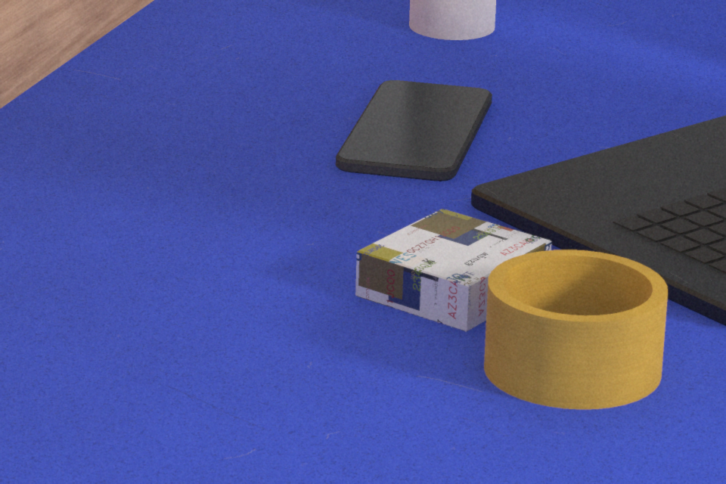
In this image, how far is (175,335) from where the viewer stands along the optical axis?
1451mm

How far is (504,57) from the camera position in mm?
1880

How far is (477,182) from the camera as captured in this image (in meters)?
1.665

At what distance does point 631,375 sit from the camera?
1385mm

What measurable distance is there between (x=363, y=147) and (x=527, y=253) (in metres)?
0.272

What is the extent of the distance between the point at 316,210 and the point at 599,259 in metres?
0.234

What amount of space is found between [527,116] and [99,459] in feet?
1.781

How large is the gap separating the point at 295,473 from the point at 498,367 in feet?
0.464

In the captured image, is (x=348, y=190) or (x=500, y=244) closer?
(x=500, y=244)

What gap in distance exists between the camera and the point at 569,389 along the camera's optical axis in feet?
4.524

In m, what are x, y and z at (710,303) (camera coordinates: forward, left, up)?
(1.483, -0.186, -0.033)

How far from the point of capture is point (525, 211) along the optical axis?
1.592m

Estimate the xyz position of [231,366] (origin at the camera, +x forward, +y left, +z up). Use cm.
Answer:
(141.8, 6.8, -6.4)

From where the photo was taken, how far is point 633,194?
1.621 metres

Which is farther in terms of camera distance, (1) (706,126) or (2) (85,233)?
(1) (706,126)

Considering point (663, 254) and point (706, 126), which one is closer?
point (663, 254)

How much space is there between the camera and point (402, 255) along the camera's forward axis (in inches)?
58.58
